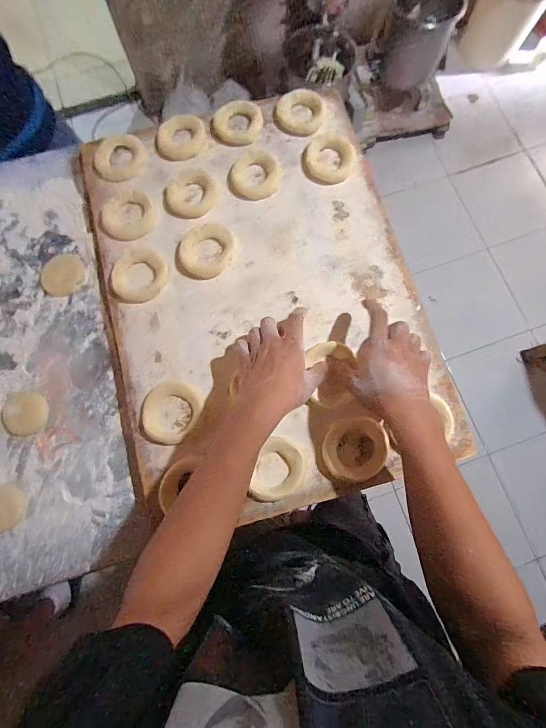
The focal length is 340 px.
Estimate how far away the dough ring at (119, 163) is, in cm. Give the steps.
Edges: (93, 157), (146, 157)
Real span: about 7.9 cm
Apparent span = 146 - 93 = 53 px
Depth = focal length * real span / apparent span = 340 * 7.9 / 53 = 50.7 cm
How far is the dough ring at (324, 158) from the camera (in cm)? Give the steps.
Edges: (301, 160), (356, 160)
Real span: about 8.3 cm
Apparent span = 356 - 301 = 55 px
Depth = focal length * real span / apparent span = 340 * 8.3 / 55 = 51.3 cm
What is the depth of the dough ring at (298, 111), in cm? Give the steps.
Edges: (273, 113), (324, 113)
Real span: about 7.9 cm
Apparent span = 324 - 273 = 51 px
Depth = focal length * real span / apparent span = 340 * 7.9 / 51 = 52.7 cm
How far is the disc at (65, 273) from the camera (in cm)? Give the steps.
Edges: (40, 275), (86, 275)
Real span: about 6.9 cm
Apparent span = 86 - 40 = 46 px
Depth = focal length * real span / apparent span = 340 * 6.9 / 46 = 51.0 cm
